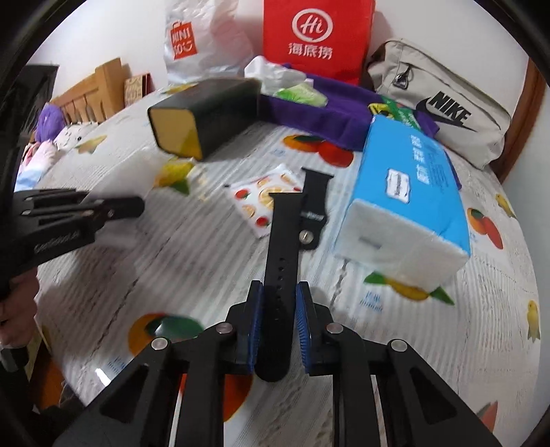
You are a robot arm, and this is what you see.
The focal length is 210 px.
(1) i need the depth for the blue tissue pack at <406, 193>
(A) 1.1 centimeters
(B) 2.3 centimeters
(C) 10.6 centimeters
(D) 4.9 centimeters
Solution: C
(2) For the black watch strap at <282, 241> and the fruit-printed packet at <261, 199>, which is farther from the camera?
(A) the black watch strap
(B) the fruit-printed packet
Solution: B
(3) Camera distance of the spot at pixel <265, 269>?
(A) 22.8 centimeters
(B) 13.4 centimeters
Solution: B
